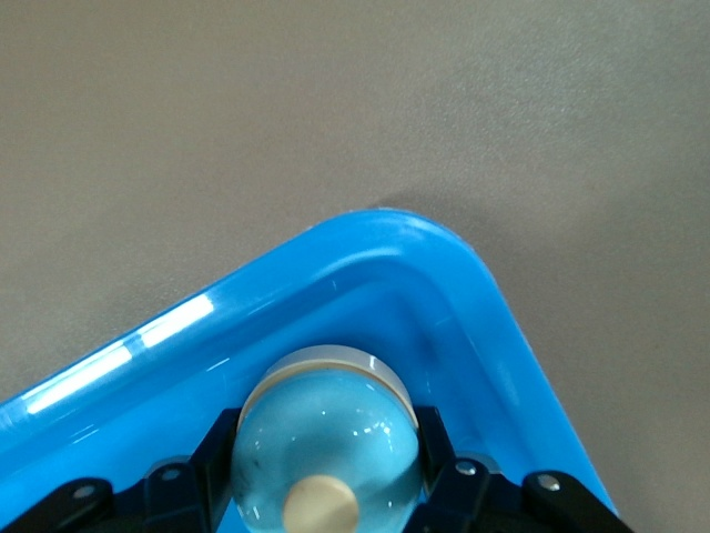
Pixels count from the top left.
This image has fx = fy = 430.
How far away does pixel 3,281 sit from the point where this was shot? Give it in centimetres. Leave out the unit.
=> 16.3
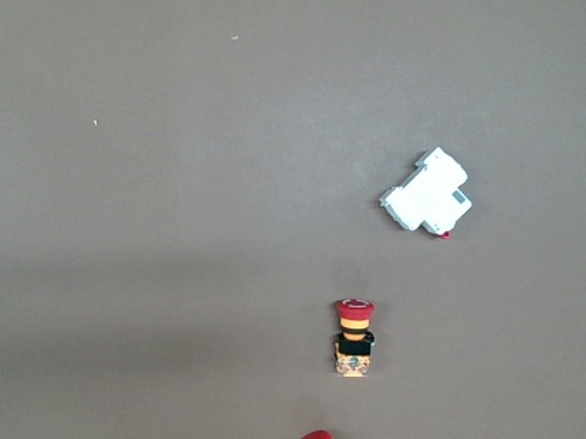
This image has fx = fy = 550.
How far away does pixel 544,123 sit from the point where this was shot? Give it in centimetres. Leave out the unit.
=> 58.7
